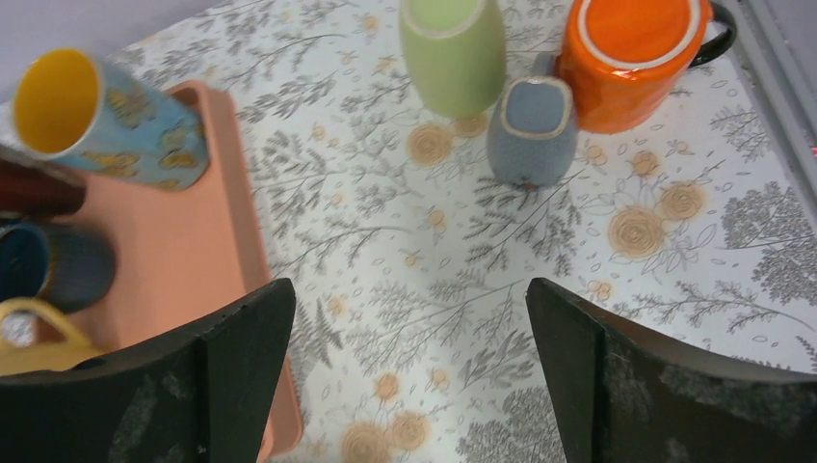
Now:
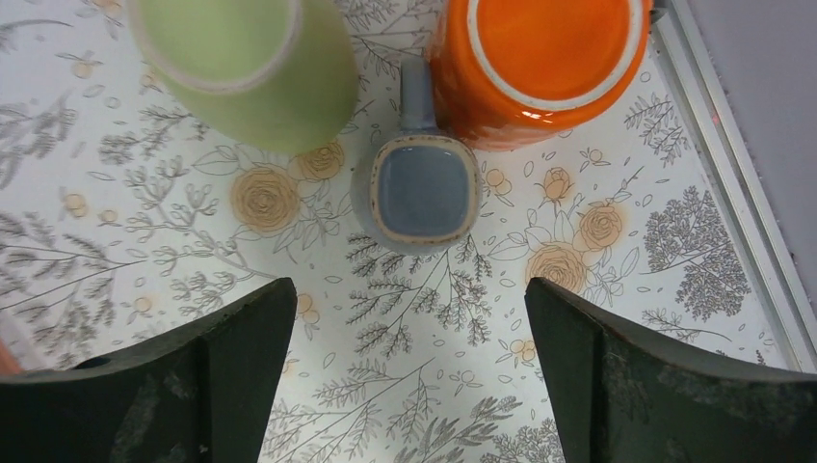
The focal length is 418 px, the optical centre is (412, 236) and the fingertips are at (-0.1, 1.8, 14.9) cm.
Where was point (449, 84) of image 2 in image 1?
[565, 68]
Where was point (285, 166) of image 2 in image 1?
[447, 125]
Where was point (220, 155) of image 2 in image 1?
[407, 114]
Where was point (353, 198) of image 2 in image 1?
[487, 151]
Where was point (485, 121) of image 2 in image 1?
[588, 94]
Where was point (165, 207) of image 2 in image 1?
[366, 141]
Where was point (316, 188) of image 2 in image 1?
[463, 142]
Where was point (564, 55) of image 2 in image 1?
[640, 41]
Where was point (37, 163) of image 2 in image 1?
[306, 107]
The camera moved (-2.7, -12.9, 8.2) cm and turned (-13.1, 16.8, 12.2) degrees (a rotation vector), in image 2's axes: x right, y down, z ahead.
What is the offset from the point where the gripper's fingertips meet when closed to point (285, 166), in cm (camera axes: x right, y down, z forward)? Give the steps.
Same point in image 1: (447, 125)
Lens distortion: small
With the camera's turn undone = (447, 125) rotated by (13.1, -16.8, -12.2) degrees = (282, 17)
Shift in y = 17 - 166 = -149 px
Pixels from centre = 17 - 236 = -219 px
Depth = (focal length * move down - pixels from centre * move ahead) / shift = (418 * (-12.9) - (-219) * 8.2) / (-149) = (-5392.2 - (-1795.8)) / (-149) = -3596.4 / (-149) = 24.1 cm
Right of the camera = (x - centre x) * depth / focal length = (285 - 412) * 24.1 / 418 = -7.3 cm
Down from the camera = (y - centre y) * depth / focal length = (166 - 236) * 24.1 / 418 = -4.0 cm
Offset = (right, down, depth) - fingertips = (-7.3, -4.0, 24.1) - (-0.1, 1.8, 14.9) = (-7.2, -5.8, 9.2) cm
Is that point where the fingertips would close? no
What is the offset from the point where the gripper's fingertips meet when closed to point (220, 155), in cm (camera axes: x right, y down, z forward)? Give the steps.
Same point in image 1: (407, 114)
Lens distortion: small
With the camera's turn undone = (407, 114) rotated by (13.1, -16.8, -12.2) degrees = (231, 8)
Shift in y = 8 - 155 = -147 px
Pixels from centre = 8 - 236 = -228 px
Depth = (focal length * move down - pixels from centre * move ahead) / shift = (418 * (-12.9) - (-228) * 8.2) / (-147) = (-5392.2 - (-1869.6)) / (-147) = -3522.6 / (-147) = 24.0 cm
Right of the camera = (x - centre x) * depth / focal length = (220 - 412) * 24.0 / 418 = -11.0 cm
Down from the camera = (y - centre y) * depth / focal length = (155 - 236) * 24.0 / 418 = -4.7 cm
Offset = (right, down, depth) - fingertips = (-11.0, -4.7, 24.0) - (-0.1, 1.8, 14.9) = (-10.9, -6.5, 9.1) cm
Is that point where the fingertips would close? no
